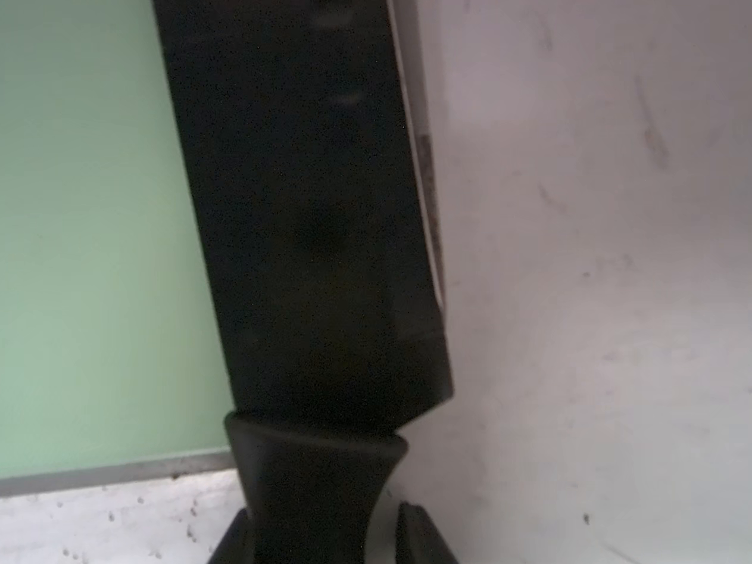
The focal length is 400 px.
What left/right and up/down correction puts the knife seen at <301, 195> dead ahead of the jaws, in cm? Jog 0.6 centimetres to the left and 7.1 centimetres up.
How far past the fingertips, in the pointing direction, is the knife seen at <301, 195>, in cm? Approx. 1.5 centimetres.
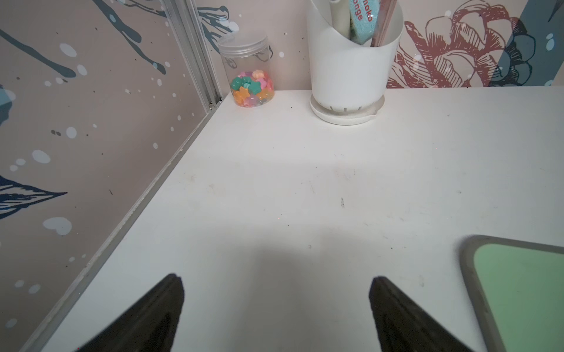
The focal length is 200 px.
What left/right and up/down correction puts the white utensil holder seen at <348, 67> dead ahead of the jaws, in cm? Jog 8.6 centimetres to the right and 8.7 centimetres up.
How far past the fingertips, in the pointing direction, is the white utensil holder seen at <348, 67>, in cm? Approx. 21.5 centimetres.
